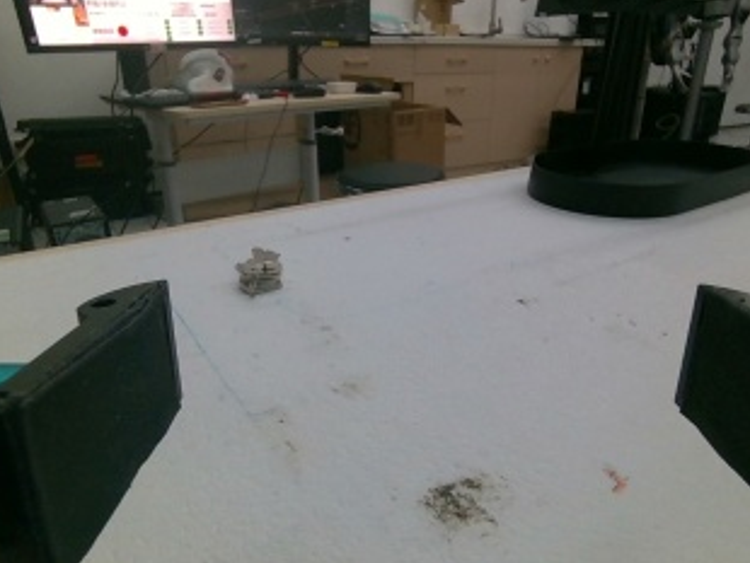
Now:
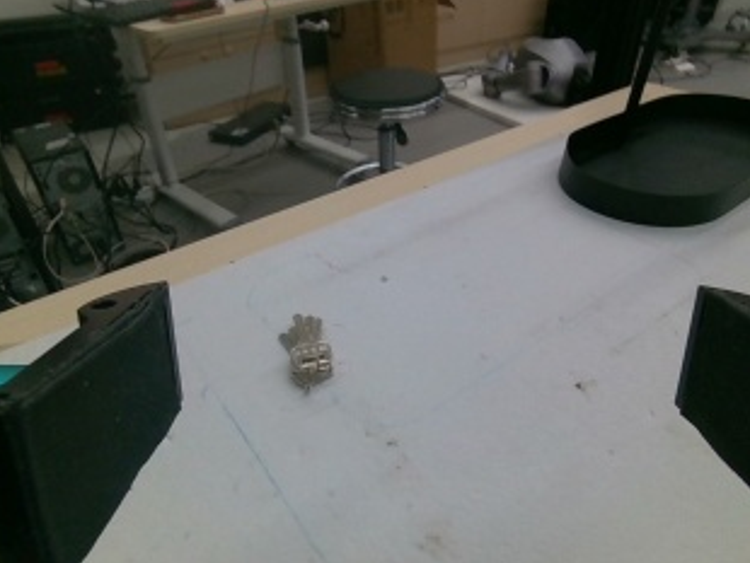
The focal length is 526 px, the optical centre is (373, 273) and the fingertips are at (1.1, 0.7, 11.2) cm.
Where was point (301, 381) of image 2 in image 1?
[249, 289]
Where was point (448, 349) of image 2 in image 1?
[397, 276]
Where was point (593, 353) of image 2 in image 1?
[540, 284]
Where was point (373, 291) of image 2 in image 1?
[335, 244]
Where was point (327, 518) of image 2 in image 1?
[247, 370]
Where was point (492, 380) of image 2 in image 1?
[435, 295]
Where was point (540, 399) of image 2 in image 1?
[481, 308]
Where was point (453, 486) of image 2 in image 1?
[380, 355]
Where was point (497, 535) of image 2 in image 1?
[417, 386]
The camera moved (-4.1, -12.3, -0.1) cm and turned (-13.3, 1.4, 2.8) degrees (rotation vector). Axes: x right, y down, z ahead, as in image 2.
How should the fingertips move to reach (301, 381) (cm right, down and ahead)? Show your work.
In image 1: (249, 289)
Lens distortion: small
Corrected for the turn = (249, 289) rotated by (13.3, -1.4, -2.8) degrees = (231, 172)
Parallax in y = 172 - 381 = -209 px
Pixels from centre = 172 - 273 = -101 px
Depth = (focal length * move down - pixels from centre * move ahead) / parallax = (526 * (-12.3) - (-101) * (-0.1)) / (-209) = (-6469.8 - 10.1) / (-209) = -6479.9 / (-209) = 31.0 cm
Right of the camera = (x - centre x) * depth / focal length = (301 - 373) * 31.0 / 526 = -4.2 cm
Down from the camera = (y - centre y) * depth / focal length = (381 - 273) * 31.0 / 526 = 6.4 cm
Offset = (right, down, depth) - fingertips = (-4.2, 6.4, 31.0) - (1.1, 0.7, 11.2) = (-5.3, 5.7, 19.8) cm
Between the fingers? no
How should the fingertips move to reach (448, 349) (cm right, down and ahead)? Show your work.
In image 1: (397, 276)
Lens distortion: small
Corrected for the turn = (397, 276) rotated by (13.3, -1.4, -2.8) degrees = (382, 151)
Parallax in y = 151 - 349 = -198 px
Pixels from centre = 151 - 273 = -122 px
Depth = (focal length * move down - pixels from centre * move ahead) / parallax = (526 * (-12.3) - (-122) * (-0.1)) / (-198) = (-6469.8 - 12.2) / (-198) = -6482 / (-198) = 32.7 cm
Right of the camera = (x - centre x) * depth / focal length = (448 - 373) * 32.7 / 526 = 4.7 cm
Down from the camera = (y - centre y) * depth / focal length = (349 - 273) * 32.7 / 526 = 4.7 cm
Offset = (right, down, depth) - fingertips = (4.7, 4.7, 32.7) - (1.1, 0.7, 11.2) = (3.6, 4.0, 21.5) cm
Between the fingers? no
